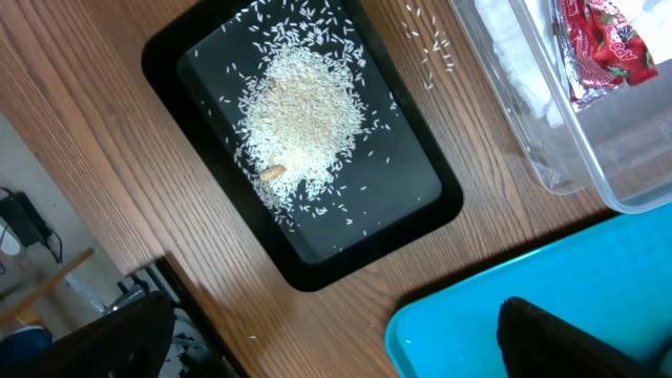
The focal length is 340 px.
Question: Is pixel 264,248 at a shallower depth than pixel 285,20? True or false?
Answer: False.

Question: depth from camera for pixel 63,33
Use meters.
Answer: Seen from the camera, pixel 63,33 lies at a depth of 0.324 m.

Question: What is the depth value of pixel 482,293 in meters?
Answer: Looking through the camera, pixel 482,293 is about 0.364 m away.

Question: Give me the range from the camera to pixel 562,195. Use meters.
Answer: From the lens, pixel 562,195 is about 0.336 m away.

